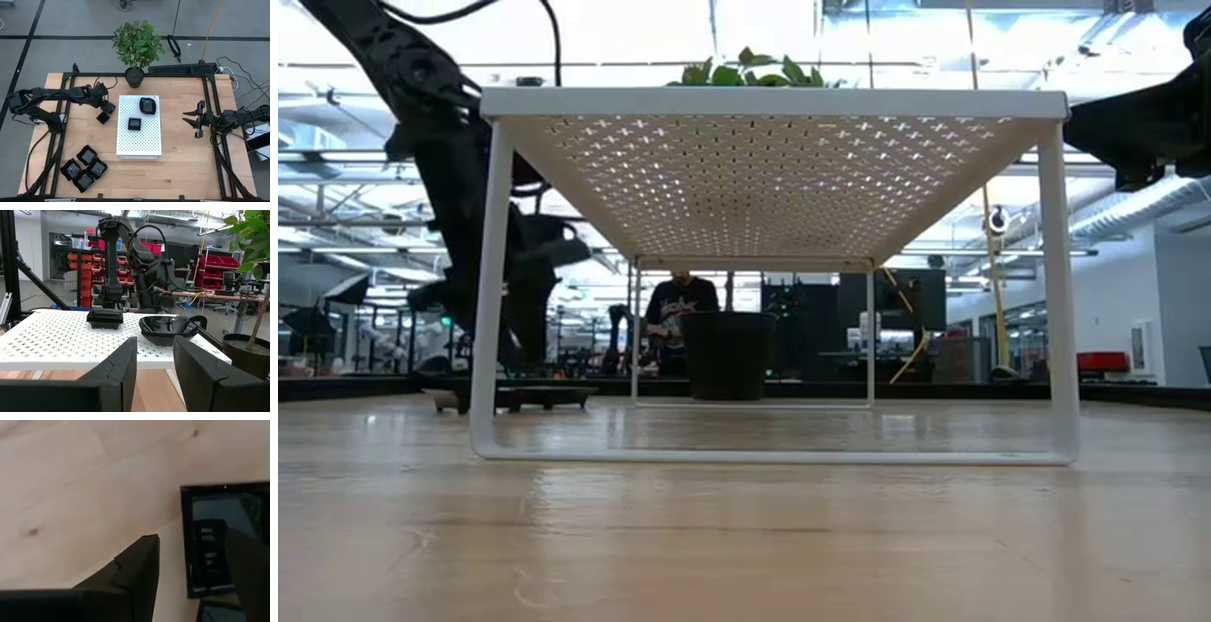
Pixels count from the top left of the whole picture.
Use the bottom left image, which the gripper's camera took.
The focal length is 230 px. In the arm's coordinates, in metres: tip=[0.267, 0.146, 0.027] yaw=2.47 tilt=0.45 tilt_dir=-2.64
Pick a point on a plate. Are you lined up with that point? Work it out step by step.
Plate: pixel (253, 520)
Spot straight below the gripper: (175, 531)
Error right in the picture ≈ 0.047 m
Error up in the picture ≈ 0.007 m
Picture right, in the arm's axes = (cos(yaw), sin(yaw)) = (cos(2.47), sin(2.47)) = (-0.783, 0.622)
Picture up, in the arm's axes = (-sin(yaw), cos(yaw)) = (-0.622, -0.783)
Move = error right × picture right + error up × picture up = 0.047 × (-0.783, 0.622) + 0.007 × (-0.622, -0.783) = (-0.041, 0.024) m
Target = tip + move = (0.267, 0.146) + (-0.041, 0.024) = (0.226, 0.170) m
Distance to move = √((-0.041)² + 0.024²) = 0.048 m
Lined up (within 0.02 m)? 0.048 ≥ 0.02, so no
